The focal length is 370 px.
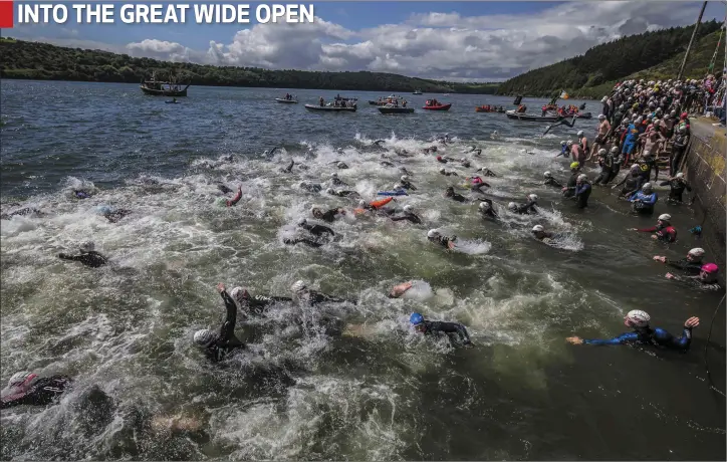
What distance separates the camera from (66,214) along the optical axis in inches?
580

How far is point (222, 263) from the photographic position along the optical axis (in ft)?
39.4

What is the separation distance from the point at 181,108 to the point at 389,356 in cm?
6129

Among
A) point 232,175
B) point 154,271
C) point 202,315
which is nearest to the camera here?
point 202,315

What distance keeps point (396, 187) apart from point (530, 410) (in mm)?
13631

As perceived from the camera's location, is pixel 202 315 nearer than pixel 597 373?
No

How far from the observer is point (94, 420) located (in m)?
6.51

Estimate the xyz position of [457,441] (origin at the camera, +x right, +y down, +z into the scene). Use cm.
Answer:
(158, 354, 631)

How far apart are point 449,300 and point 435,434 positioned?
4343 millimetres

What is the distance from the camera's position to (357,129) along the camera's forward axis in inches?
1756

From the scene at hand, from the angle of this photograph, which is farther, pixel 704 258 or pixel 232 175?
pixel 232 175

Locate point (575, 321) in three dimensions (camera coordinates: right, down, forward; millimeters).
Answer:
(5400, 2311, 9523)

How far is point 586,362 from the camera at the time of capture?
8.13 meters

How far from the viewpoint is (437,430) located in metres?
6.52

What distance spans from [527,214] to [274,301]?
12.4 m

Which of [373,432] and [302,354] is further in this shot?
[302,354]

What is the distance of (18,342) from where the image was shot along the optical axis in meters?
8.14

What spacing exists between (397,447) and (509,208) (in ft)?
44.3

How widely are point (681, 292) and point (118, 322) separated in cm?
1513

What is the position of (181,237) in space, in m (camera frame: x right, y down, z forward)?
(-6.57, 0.24, 13.50)

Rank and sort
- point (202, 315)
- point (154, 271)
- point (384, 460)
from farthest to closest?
point (154, 271)
point (202, 315)
point (384, 460)

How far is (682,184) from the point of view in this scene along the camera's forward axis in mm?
17625

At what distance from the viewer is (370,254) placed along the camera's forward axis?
42.2 ft
